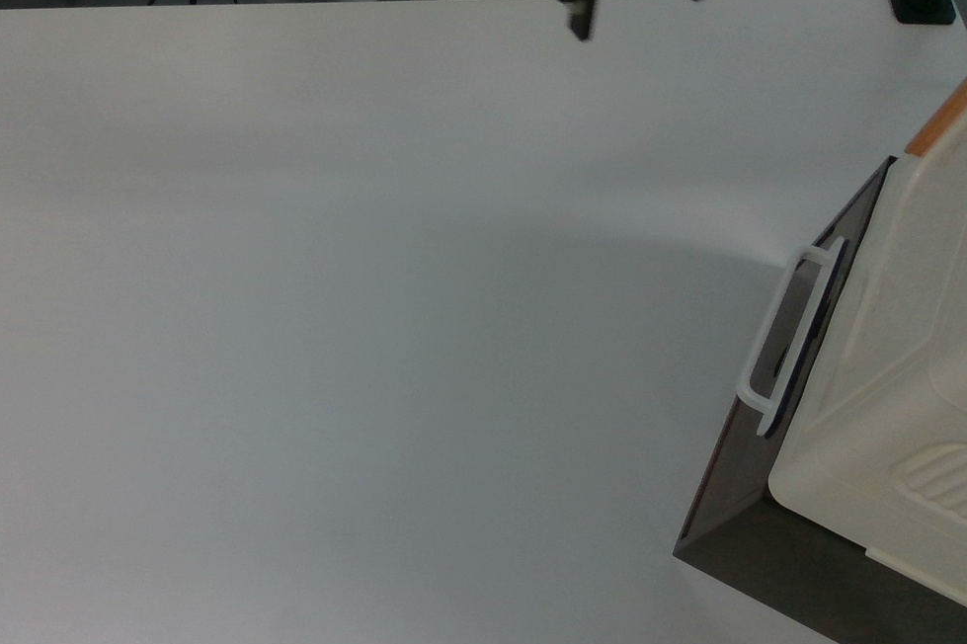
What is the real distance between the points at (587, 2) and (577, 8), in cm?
0.8
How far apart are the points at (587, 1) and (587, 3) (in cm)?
0.1
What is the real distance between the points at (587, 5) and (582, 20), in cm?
1.3
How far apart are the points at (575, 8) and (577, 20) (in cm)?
0.9
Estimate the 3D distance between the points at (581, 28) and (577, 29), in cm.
0.3
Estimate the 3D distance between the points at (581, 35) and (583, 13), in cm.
2.1
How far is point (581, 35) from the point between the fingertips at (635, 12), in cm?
4.9
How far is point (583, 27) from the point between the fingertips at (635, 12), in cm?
5.1
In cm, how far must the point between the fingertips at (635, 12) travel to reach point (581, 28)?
5.2
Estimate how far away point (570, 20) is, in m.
0.627
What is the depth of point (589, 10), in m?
0.607
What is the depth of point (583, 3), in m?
0.605
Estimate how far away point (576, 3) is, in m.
0.605
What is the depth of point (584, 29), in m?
0.624
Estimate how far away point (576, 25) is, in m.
0.620
